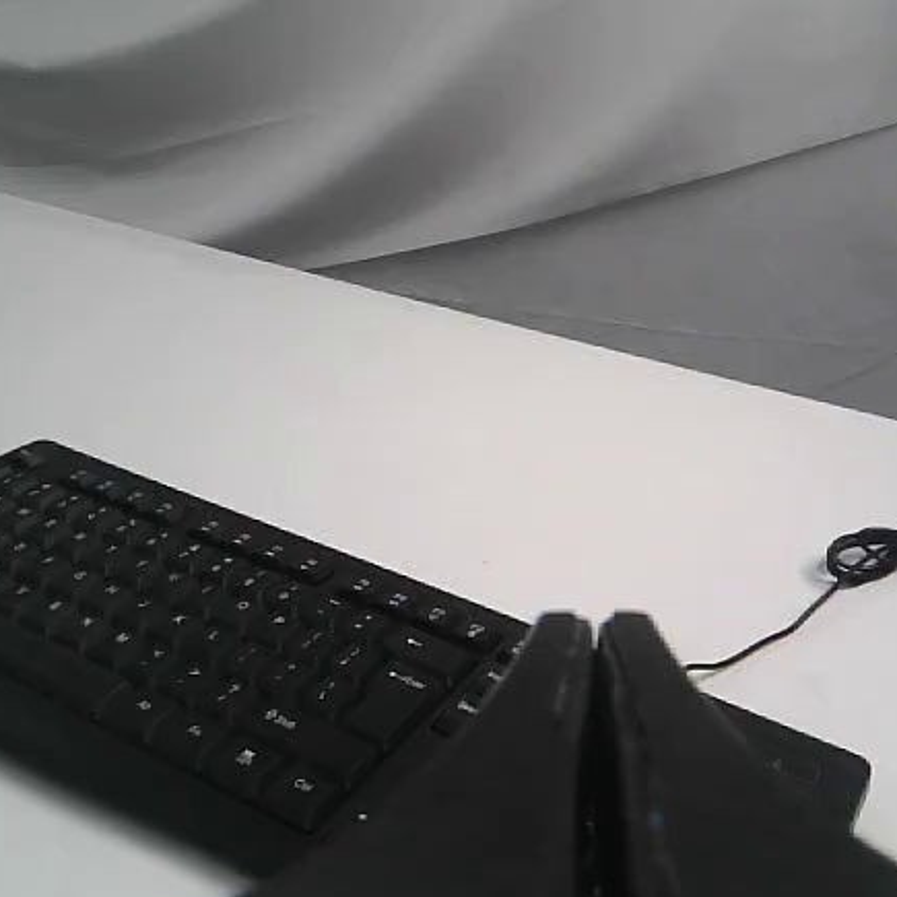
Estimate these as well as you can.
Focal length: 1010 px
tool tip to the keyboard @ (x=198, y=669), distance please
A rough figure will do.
approximately 29 centimeters
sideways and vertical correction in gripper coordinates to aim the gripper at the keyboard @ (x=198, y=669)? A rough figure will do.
left by 14 centimeters / down by 13 centimeters
